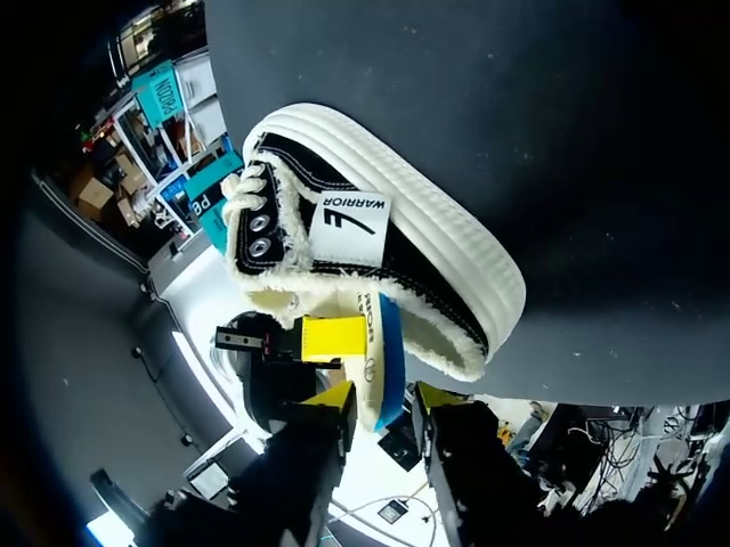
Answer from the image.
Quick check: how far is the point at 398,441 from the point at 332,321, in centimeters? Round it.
It comes to 293 cm.

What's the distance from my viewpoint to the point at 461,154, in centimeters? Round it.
The camera is 9 cm from the point at 461,154.

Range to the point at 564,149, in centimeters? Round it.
I'd estimate 5 cm.

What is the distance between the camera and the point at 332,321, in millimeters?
The point at 332,321 sits about 128 mm away.

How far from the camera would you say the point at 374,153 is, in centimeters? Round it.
The camera is 12 cm from the point at 374,153.

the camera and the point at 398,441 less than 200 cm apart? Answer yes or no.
No

